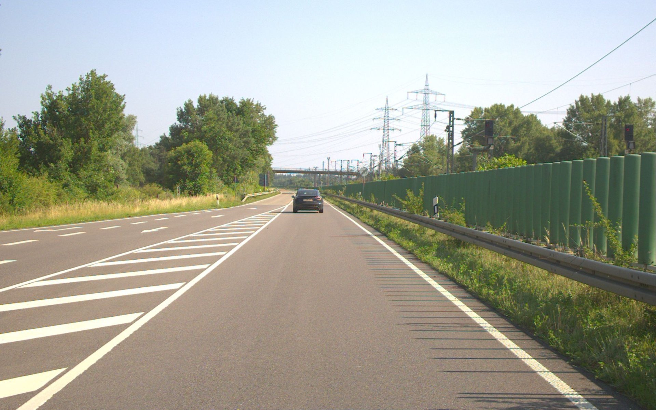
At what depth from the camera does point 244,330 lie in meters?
12.5

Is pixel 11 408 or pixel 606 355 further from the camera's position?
pixel 606 355

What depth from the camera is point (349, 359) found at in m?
10.4

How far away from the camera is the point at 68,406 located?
8.09 metres

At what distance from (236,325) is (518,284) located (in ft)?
16.9

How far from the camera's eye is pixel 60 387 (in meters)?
8.79

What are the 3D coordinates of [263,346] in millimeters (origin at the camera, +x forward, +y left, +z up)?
(11083, 593, -1374)

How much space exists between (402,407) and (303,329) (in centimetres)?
448

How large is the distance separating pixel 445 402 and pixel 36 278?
38.6 ft

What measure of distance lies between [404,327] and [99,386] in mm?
4562

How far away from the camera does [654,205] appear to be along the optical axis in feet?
40.8

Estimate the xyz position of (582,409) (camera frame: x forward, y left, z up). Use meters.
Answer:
(8.16, -1.79, -1.44)

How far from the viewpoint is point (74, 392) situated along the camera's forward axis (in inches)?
335

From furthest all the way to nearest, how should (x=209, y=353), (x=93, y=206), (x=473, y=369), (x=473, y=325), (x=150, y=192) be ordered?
1. (x=150, y=192)
2. (x=93, y=206)
3. (x=473, y=325)
4. (x=209, y=353)
5. (x=473, y=369)

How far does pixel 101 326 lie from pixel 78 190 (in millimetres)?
48677

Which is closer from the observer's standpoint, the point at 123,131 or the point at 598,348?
the point at 598,348

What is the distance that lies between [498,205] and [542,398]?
1543 cm

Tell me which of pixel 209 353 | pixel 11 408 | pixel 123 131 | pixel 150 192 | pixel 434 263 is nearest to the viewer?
pixel 11 408

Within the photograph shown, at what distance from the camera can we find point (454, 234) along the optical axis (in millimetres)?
30063

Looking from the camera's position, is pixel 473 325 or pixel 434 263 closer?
pixel 473 325

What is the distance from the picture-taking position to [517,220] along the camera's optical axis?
2115cm

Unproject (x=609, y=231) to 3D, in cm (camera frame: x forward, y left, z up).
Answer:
(1444, -350, -37)

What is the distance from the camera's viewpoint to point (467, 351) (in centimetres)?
1101
